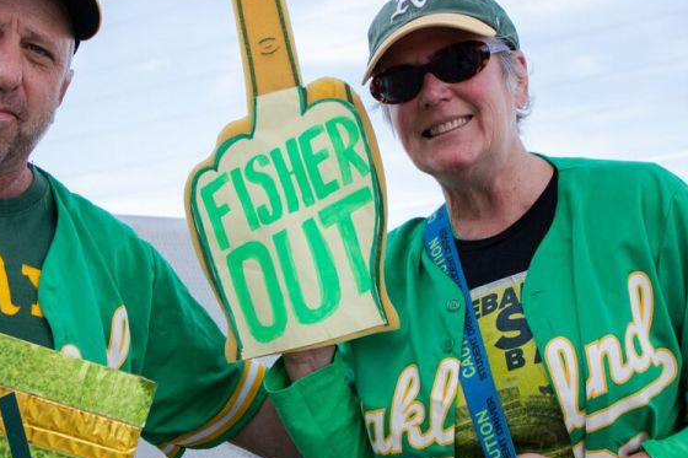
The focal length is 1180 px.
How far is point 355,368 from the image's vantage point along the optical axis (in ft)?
6.26

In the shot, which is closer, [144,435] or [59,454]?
[59,454]

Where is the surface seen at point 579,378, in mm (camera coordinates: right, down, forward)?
(332, 214, 1724)

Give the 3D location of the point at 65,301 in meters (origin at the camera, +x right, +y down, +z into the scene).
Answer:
(-0.41, 0.11, 1.69)

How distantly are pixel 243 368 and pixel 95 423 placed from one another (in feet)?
1.53

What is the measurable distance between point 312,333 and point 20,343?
0.47 meters

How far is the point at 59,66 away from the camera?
1.82 meters

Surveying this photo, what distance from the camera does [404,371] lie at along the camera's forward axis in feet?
6.02

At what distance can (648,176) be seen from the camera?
6.12ft

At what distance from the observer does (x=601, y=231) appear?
181 centimetres

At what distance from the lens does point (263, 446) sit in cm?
202

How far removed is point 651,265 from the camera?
69.8 inches

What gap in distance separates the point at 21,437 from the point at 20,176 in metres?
0.45

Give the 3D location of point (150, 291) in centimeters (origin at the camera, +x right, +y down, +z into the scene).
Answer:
(-32, 10, 191)

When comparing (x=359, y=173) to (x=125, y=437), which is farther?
(x=359, y=173)

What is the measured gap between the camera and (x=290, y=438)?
6.55 ft

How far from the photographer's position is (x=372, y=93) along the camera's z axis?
194cm

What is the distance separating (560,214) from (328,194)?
0.36 metres

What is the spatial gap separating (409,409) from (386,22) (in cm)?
61

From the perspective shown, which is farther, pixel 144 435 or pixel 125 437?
pixel 144 435

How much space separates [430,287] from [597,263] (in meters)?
0.26
